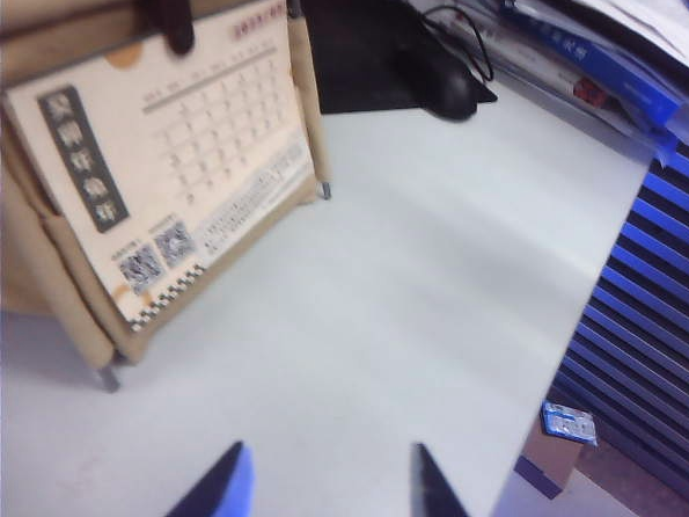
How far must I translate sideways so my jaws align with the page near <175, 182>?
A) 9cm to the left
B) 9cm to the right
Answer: A
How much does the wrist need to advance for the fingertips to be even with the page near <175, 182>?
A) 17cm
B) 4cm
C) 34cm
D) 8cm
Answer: A
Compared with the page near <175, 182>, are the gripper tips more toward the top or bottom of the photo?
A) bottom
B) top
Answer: A
